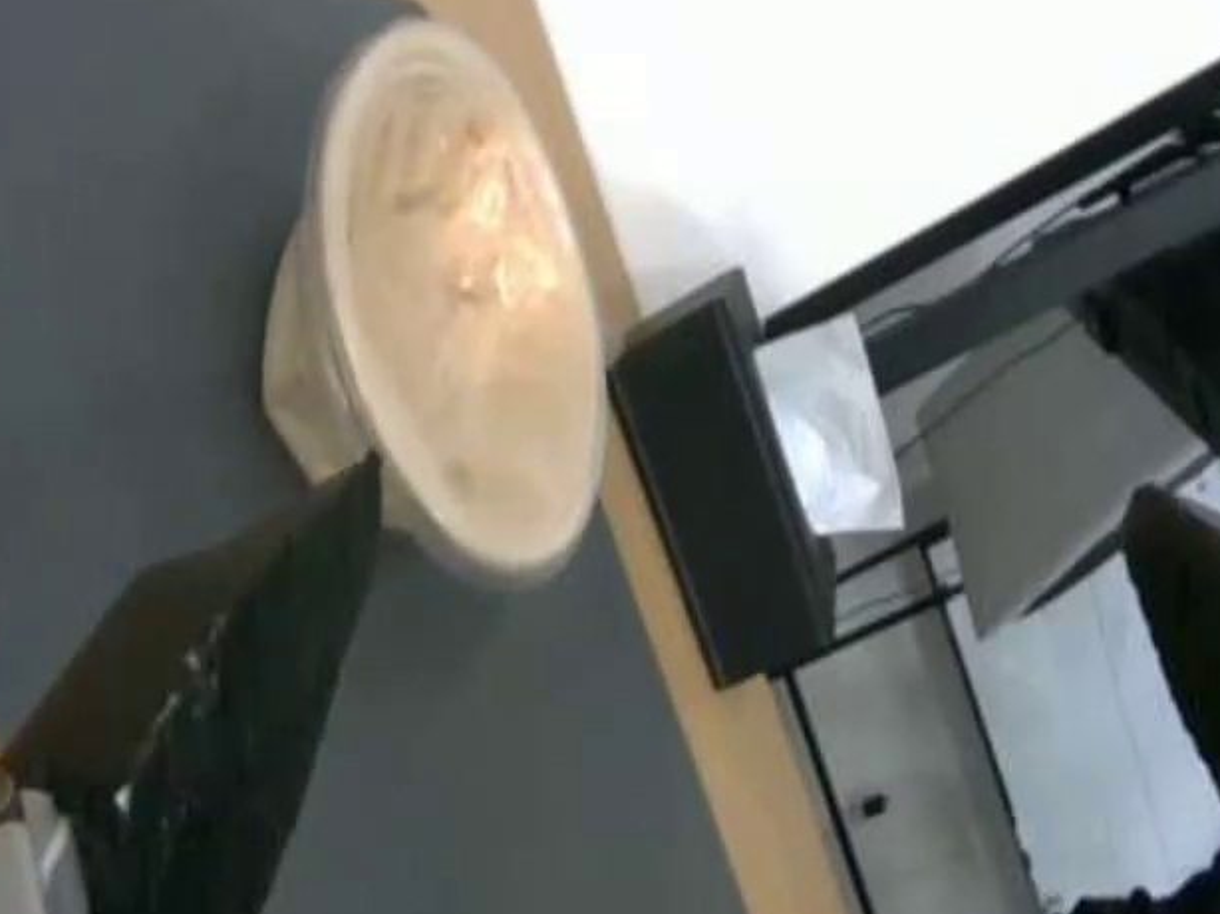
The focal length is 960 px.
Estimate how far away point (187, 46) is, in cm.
33.3
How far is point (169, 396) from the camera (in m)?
0.284
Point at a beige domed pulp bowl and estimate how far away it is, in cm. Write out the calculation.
Location: (436, 342)
Opposite edges: (418, 541), (473, 44)
Size in the image = sqrt((473 - 418)^2 + (541 - 44)^2) = 500 px
Actual size: about 17.8 cm
Depth = focal length * actual size / size in the image = 960 * 17.8 / 500 = 34.2 cm
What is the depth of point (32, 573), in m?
0.230
